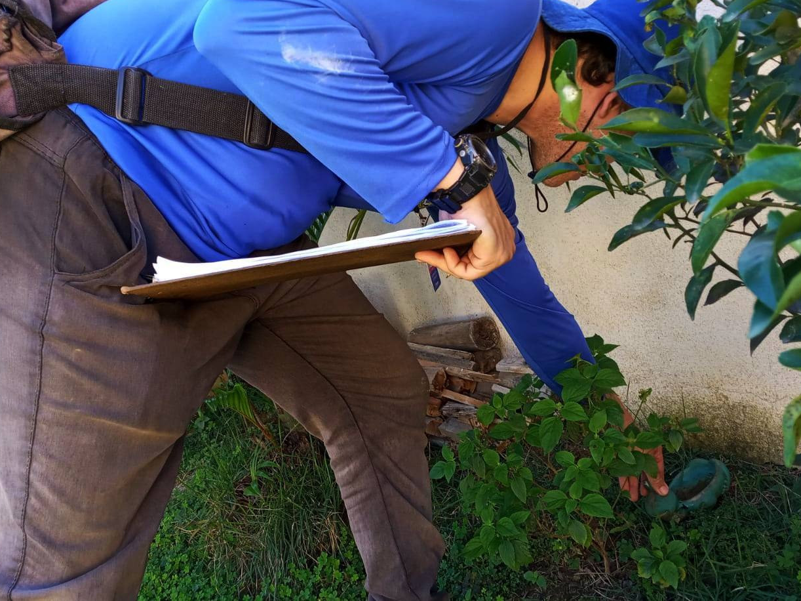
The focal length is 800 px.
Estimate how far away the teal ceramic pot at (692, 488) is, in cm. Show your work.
Edge pixels: (654, 516), (720, 461)
Actual size ≈ 21.7 cm
Size in pixels = √((720 − 654)² + (516 − 461)²) = 86 px
Distance from the camera = focal length × actual size / size in pixels = 800 × 21.7 / 86 = 201.9 cm
